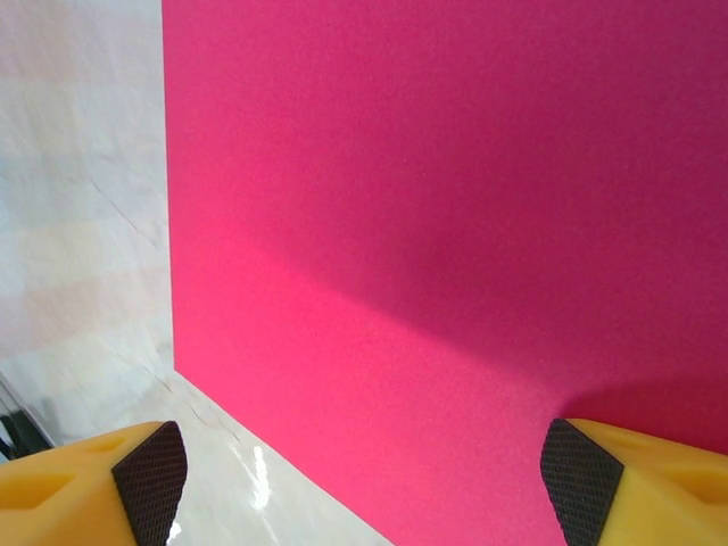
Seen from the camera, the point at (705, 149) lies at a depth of 6.5 cm.
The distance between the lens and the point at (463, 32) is 8.3 cm.
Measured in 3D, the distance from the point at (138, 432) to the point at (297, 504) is 9.4 cm.
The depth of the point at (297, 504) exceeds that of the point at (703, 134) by 9.4 cm.
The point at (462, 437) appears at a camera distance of 10.6 cm.
